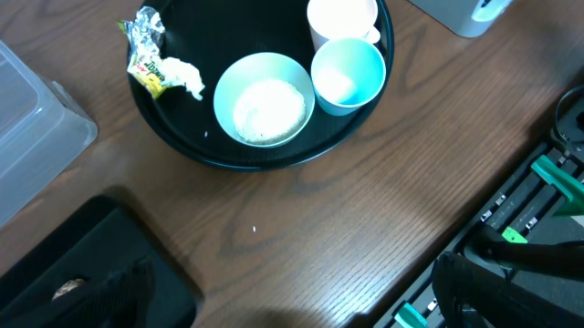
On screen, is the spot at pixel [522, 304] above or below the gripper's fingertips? Below.
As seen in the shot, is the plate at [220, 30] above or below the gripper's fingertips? Above.
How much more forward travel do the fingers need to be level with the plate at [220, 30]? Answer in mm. 396 mm.
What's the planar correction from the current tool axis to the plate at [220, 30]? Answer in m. Left by 0.107 m, then up by 0.059 m.
